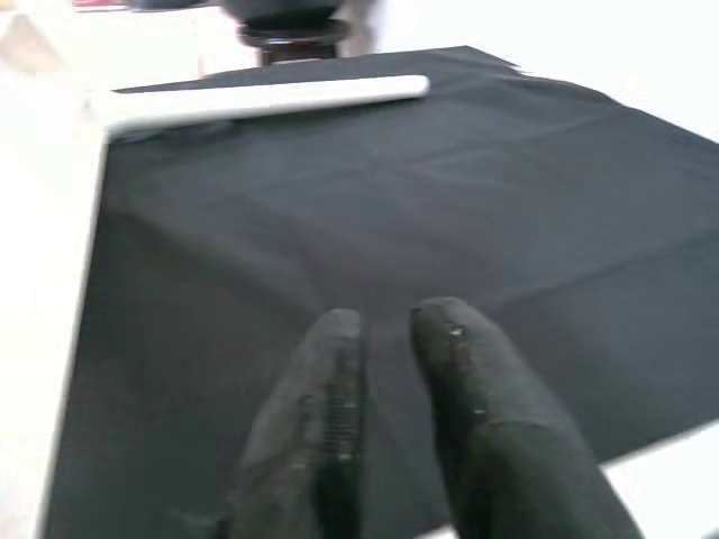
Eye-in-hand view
<question>distance from camera to the surface at <79, 458>? Roughly is fine.</question>
<answer>214 millimetres</answer>
<question>Compute the depth of the surface at <624, 403> in camera coordinates. Roughly is fine.</question>
<answer>240 millimetres</answer>
<question>The surface at <206, 409> and the surface at <151, 124>: distance? Roughly is fine.</question>
<answer>345 millimetres</answer>
<question>Pick the farther one: the surface at <206, 409> or the surface at <151, 124>.</question>
<answer>The surface at <151, 124></answer>
<question>What is the distance between the surface at <680, 316> and the surface at <606, 175>, measured point to point? Roughly is fine.</question>
<answer>187 millimetres</answer>
<question>Depth reading at the surface at <680, 316>? Roughly is fine.</question>
<answer>290 millimetres</answer>
<question>I'm checking: the surface at <606, 175> further than 220 millimetres from the camera? Yes or no?</question>
<answer>Yes</answer>
